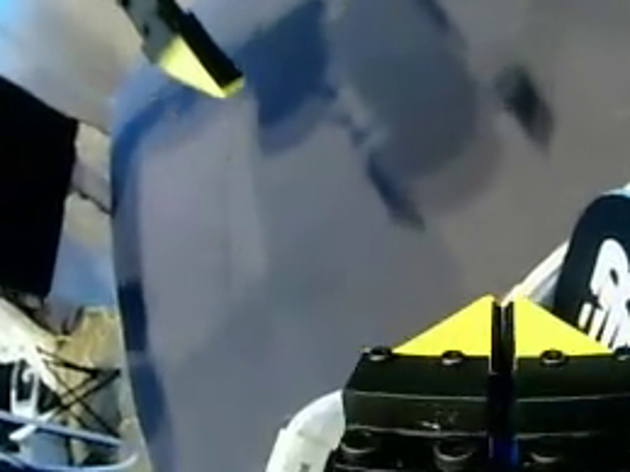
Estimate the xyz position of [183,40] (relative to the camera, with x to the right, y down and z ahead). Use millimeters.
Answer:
(-64, -82, 217)

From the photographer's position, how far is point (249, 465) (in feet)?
1.276

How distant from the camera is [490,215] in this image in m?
0.294

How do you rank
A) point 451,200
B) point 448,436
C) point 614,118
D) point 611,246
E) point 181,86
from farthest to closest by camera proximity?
point 181,86 > point 451,200 > point 614,118 > point 611,246 > point 448,436

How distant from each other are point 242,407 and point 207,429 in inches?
2.22

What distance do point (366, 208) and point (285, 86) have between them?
0.603 ft

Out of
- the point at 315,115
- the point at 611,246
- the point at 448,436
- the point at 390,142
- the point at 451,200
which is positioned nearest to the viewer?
the point at 448,436

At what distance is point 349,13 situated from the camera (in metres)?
0.454

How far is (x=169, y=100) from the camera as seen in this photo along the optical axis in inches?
26.86

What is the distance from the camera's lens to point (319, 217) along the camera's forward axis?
39.8cm

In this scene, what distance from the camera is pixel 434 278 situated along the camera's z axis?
0.312 meters

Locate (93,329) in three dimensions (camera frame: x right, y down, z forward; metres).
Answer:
(-1.206, 0.539, 2.533)

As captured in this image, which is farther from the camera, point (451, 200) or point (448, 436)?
point (451, 200)

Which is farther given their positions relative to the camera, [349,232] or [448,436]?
[349,232]

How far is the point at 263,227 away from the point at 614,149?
0.291 m

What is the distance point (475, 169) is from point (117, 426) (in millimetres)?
2227

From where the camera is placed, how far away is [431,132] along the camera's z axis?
342 millimetres

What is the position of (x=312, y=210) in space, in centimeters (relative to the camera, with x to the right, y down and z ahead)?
(-0.2, -2.0, 40.6)

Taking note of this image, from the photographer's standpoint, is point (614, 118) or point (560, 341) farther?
point (614, 118)

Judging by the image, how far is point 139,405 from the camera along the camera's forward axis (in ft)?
1.736

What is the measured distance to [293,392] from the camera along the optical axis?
1.221ft

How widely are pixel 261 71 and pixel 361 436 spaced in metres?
0.497

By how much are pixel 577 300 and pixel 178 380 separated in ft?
1.360
